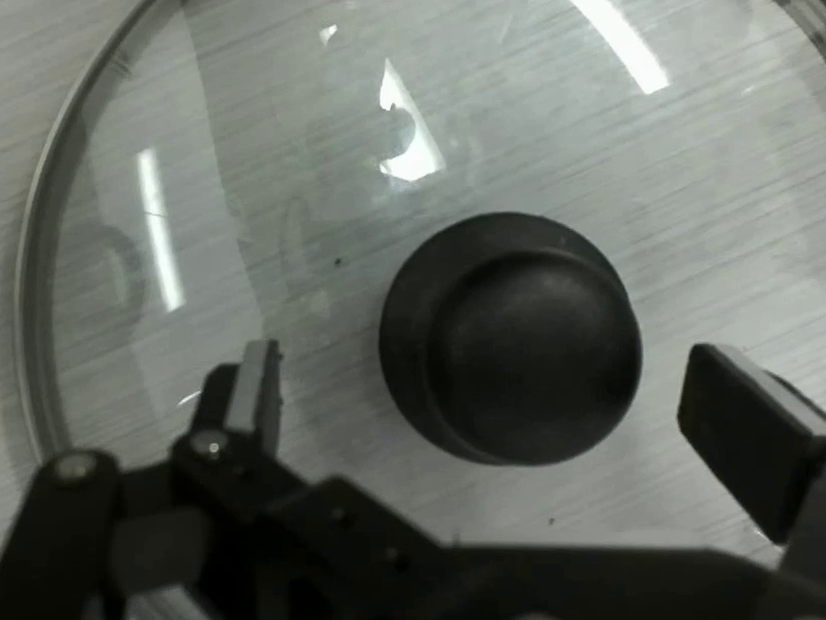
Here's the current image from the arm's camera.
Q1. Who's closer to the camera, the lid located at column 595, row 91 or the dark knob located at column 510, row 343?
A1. dark knob

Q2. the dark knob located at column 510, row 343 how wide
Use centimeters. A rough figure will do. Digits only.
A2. 6

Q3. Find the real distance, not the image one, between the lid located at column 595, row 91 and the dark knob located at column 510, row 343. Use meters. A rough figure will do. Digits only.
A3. 0.09

